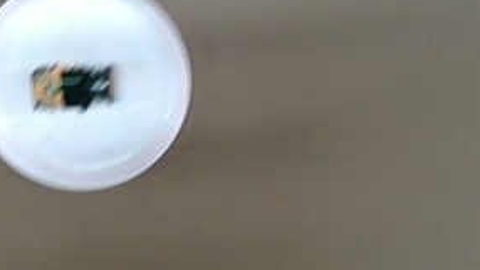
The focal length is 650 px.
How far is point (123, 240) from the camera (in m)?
0.600
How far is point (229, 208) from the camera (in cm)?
59.1
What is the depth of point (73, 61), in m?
0.551
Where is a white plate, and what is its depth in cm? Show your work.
Position in the image: (141, 140)
Opposite edges: (2, 160), (156, 5)
Apparent span = √((156 - 2)² + (160 - 5)²) = 218 px
Real span ≈ 18.8 cm
Distance from the camera = focal length × real span / apparent span = 650 × 18.8 / 218 = 56.1 cm
